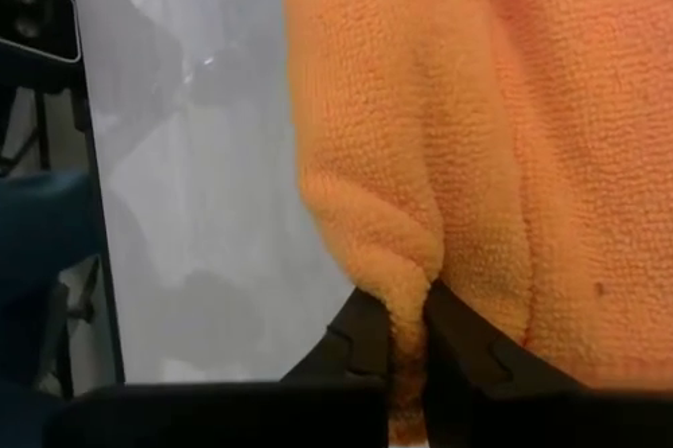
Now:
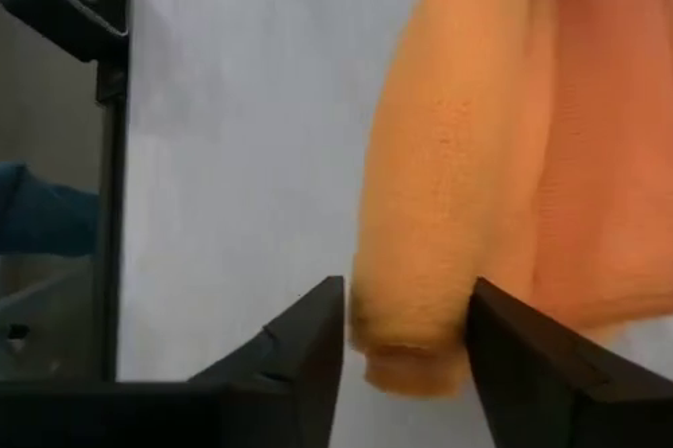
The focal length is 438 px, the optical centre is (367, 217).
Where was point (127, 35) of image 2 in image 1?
[80, 60]
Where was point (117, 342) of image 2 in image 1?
[126, 356]
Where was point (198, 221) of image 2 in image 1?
[165, 238]
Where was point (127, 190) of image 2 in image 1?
[108, 215]
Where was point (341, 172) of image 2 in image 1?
[274, 171]
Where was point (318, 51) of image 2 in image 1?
[239, 38]
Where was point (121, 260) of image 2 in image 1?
[115, 282]
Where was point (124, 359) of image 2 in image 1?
[132, 372]
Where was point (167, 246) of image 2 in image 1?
[146, 266]
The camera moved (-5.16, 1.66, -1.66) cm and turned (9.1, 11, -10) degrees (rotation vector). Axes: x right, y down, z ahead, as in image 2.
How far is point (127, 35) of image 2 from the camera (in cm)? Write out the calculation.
In image 1: (80, 60)
Lens distortion: small
Without the rotation = (80, 60) rotated by (-9.1, -11, 10) degrees = (-6, 59)
Shift in x = -6 - 127 = -133 px
Pixels from centre = -6 - 367 = -373 px
Depth = (focal length * move right - pixels from centre * move ahead) / shift = (438 * (-5.16) - (-373) * (-1.66)) / (-133) = (-2260.08 - 619.18) / (-133) = -2879.26 / (-133) = 21.6 cm
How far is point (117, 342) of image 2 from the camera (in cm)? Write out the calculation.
In image 1: (126, 356)
Lens distortion: small
Without the rotation = (126, 356) rotated by (-9.1, -11, 10) degrees = (-53, 402)
Shift in x = -53 - 117 = -170 px
Pixels from centre = -53 - 367 = -420 px
Depth = (focal length * move right - pixels from centre * move ahead) / shift = (438 * (-5.16) - (-420) * (-1.66)) / (-170) = (-2260.08 - 697.2) / (-170) = -2957.28 / (-170) = 17.4 cm
